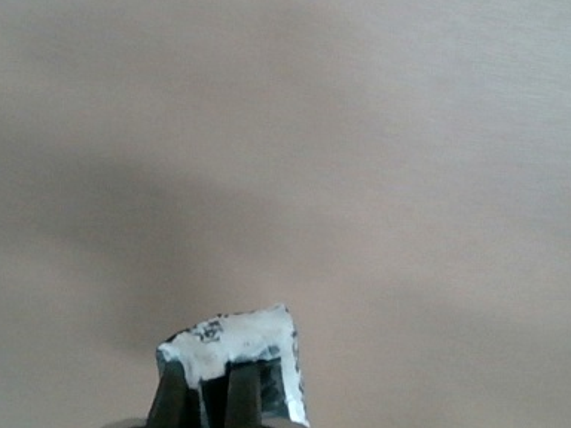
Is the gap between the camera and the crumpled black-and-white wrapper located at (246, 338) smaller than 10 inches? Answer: yes
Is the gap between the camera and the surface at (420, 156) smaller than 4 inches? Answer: no
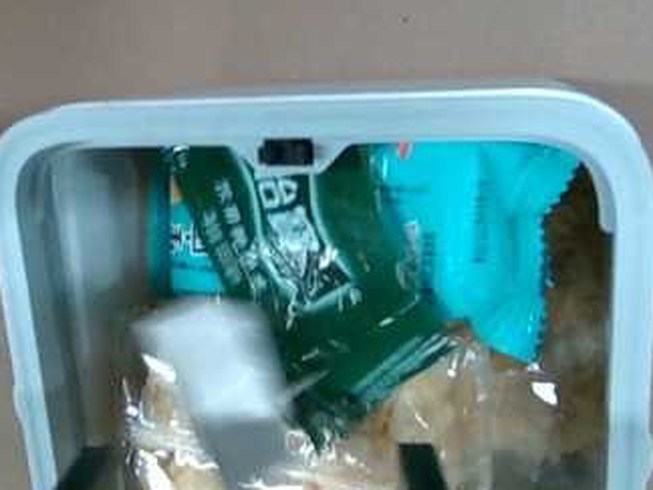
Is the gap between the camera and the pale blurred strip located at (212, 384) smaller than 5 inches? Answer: no
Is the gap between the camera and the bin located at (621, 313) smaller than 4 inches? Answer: no
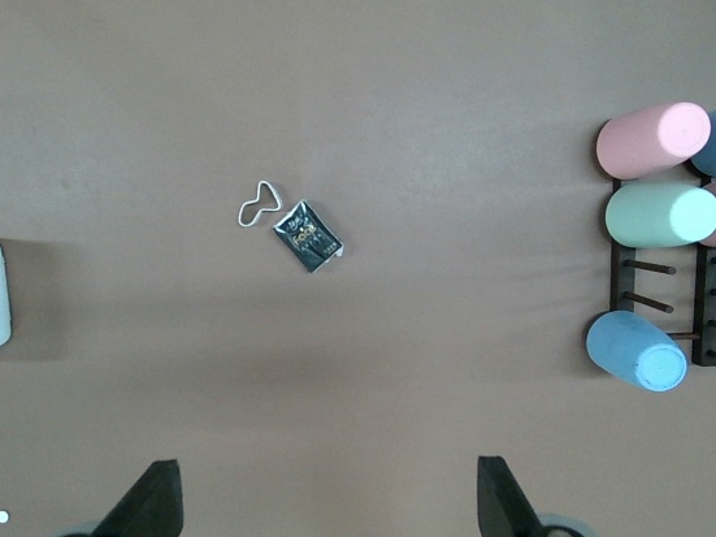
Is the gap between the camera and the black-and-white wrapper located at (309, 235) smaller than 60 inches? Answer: yes
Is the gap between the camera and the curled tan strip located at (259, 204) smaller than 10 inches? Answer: no
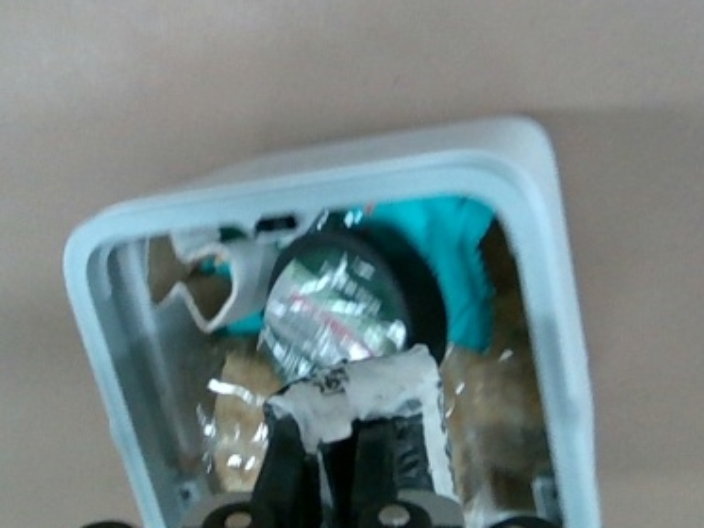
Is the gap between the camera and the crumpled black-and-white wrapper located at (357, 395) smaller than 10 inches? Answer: yes
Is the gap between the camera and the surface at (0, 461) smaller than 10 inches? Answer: no
